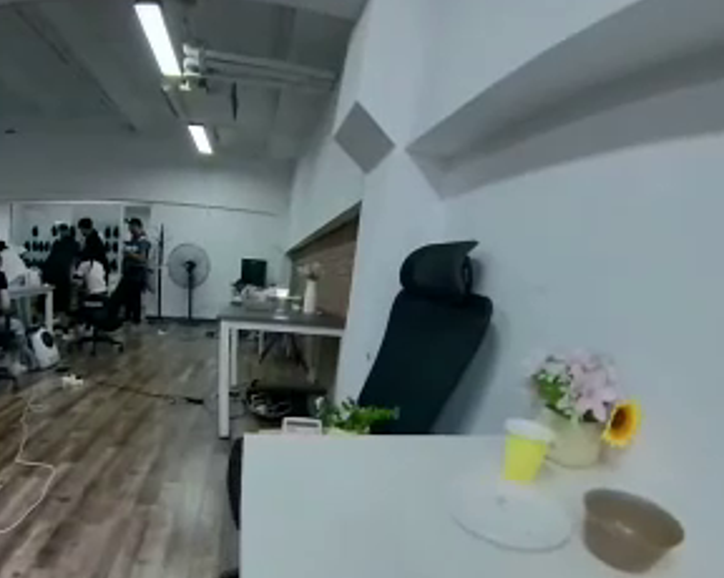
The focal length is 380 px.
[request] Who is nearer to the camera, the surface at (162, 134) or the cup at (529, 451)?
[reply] cup at (529, 451)
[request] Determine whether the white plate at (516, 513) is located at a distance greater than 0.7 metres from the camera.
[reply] Nope.
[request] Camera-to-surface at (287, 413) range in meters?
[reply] 2.56
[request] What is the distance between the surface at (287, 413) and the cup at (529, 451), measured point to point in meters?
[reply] 2.33
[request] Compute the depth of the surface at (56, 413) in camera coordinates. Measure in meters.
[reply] 2.10
